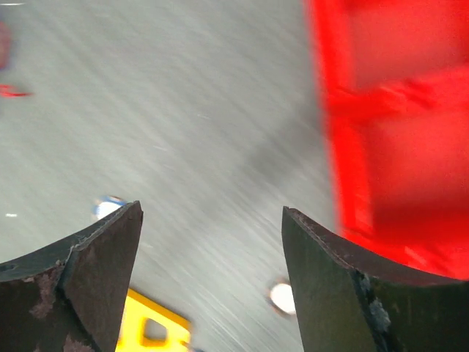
(1) Question for the scene: gripper goes 3 inches ahead in its facing direction — is the red tray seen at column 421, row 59 still beyond it? Return a boolean.
Solution: true
(2) What left-right shift would put the TCP in line with the red tray? Reply in plain English.
Solution: From here, 7.4 inches to the right.
